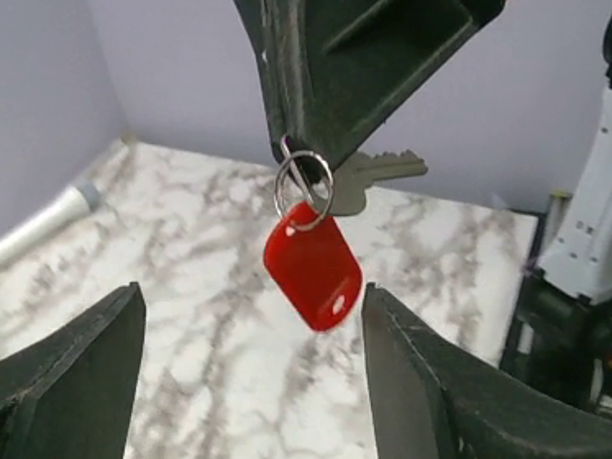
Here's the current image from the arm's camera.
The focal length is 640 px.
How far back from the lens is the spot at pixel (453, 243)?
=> 88.0 centimetres.
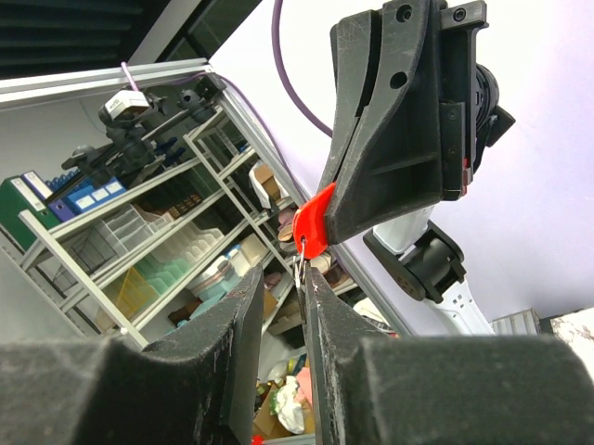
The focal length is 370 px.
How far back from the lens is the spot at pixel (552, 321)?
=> 78.6 centimetres.
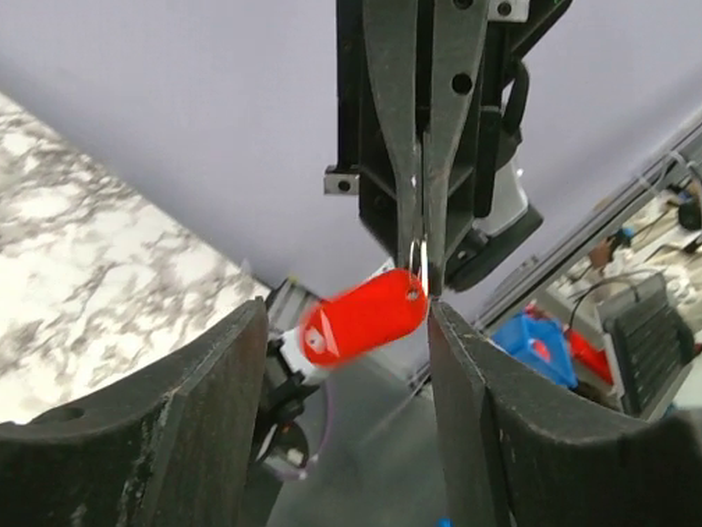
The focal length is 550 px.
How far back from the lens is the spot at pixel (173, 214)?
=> 95.6 centimetres.
